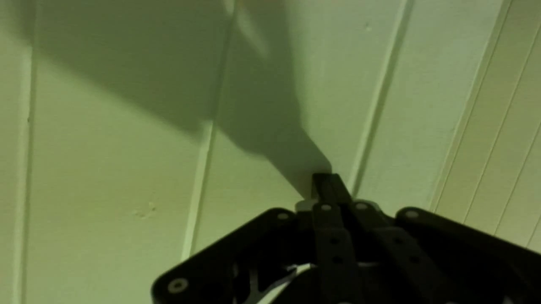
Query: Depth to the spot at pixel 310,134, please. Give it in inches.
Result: 6.4 in.
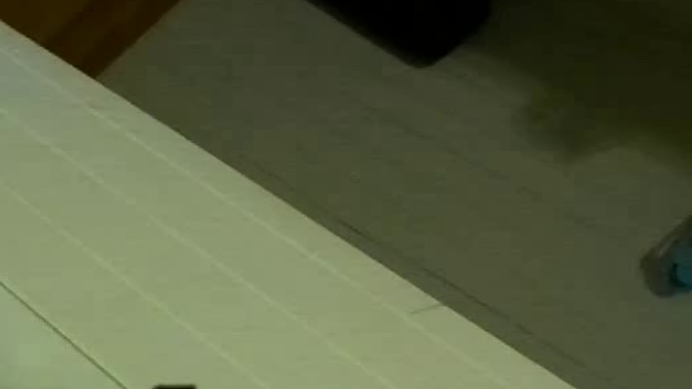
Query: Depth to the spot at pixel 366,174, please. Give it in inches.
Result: 89.9 in.
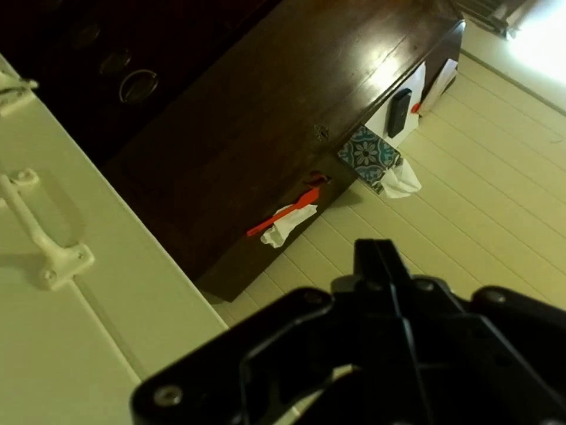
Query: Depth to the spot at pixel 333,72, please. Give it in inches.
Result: 41.0 in.
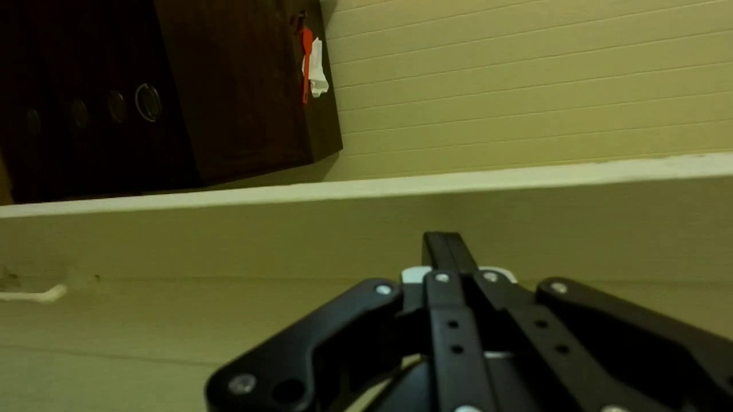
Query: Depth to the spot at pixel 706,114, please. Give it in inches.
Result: 47.6 in.
